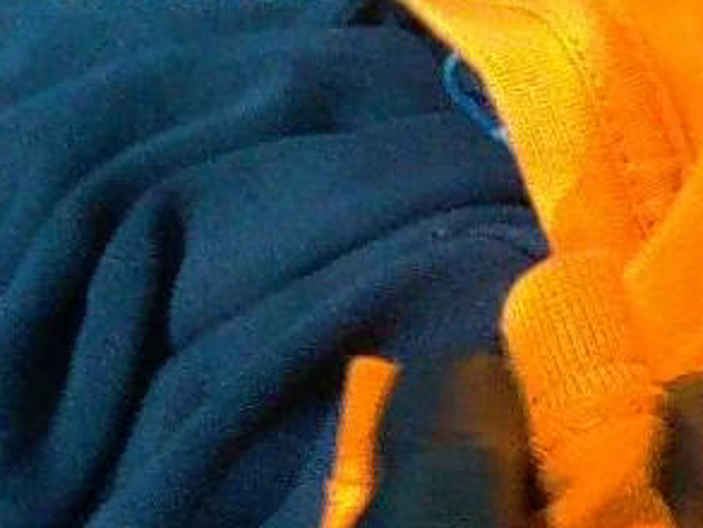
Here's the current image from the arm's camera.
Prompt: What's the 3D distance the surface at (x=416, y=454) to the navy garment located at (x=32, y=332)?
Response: 70 millimeters

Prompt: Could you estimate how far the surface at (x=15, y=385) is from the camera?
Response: 127 millimeters

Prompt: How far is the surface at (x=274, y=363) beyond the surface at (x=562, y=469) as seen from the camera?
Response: 33 millimeters

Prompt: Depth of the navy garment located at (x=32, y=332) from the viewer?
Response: 130 millimeters

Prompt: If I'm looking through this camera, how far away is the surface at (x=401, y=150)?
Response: 143 millimeters

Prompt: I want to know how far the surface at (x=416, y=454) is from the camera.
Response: 76 millimeters

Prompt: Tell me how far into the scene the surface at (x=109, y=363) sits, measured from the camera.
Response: 127 millimeters

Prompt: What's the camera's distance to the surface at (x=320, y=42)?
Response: 163 millimeters

